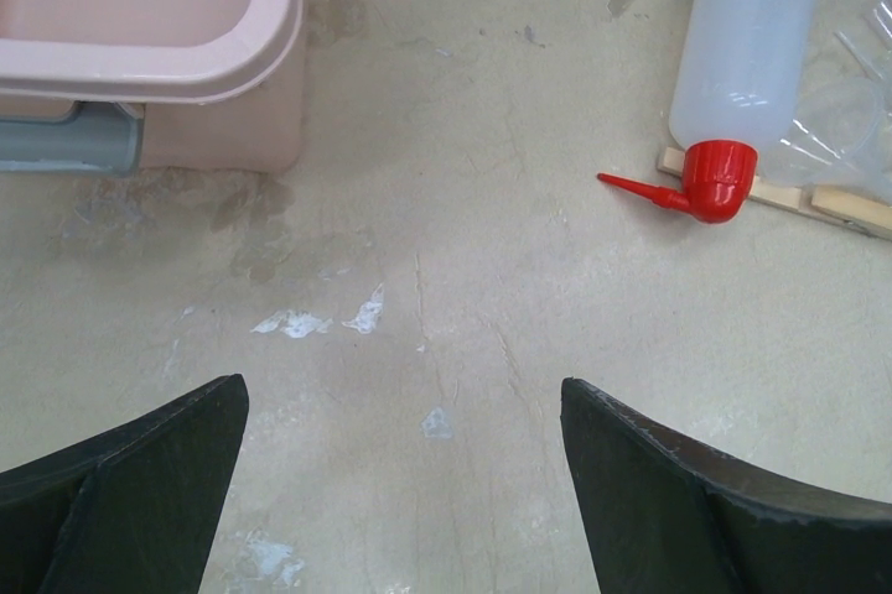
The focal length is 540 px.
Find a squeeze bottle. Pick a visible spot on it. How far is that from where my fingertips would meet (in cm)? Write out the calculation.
Where the fingertips would meet: pixel (401, 388), depth ≈ 14.8 cm
Squeeze bottle: pixel (747, 34), depth ≈ 26.9 cm
Ahead = object depth - fingertip depth = 26.9 - 14.8 = 12.1 cm
Right of the fingertips ≈ 17.0 cm
Down from the fingertips ≈ -16.0 cm
Straight-line distance = sqrt(ahead^2 + right^2 + down^2) = sqrt(12.1^2 + 17.0^2 + (-16.0)^2) = 26.3 cm
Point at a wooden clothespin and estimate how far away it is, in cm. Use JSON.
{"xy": [828, 204], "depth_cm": 29.9}
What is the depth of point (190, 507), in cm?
11.1
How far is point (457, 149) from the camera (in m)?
0.307
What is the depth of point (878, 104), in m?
0.324
